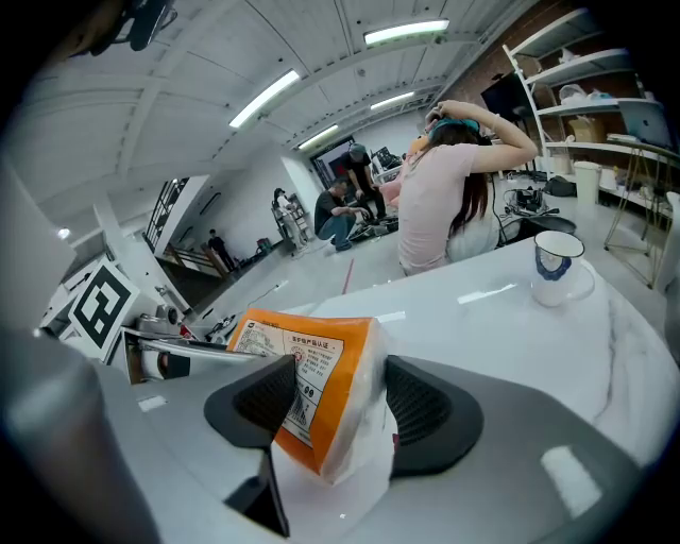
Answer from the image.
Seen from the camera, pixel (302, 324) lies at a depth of 10 centimetres.
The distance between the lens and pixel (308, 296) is 148 centimetres.
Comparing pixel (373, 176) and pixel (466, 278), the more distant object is pixel (373, 176).
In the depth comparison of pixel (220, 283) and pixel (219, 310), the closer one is pixel (219, 310).
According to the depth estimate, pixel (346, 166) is 205 centimetres from the camera.
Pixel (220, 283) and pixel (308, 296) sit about 410 centimetres from each other.
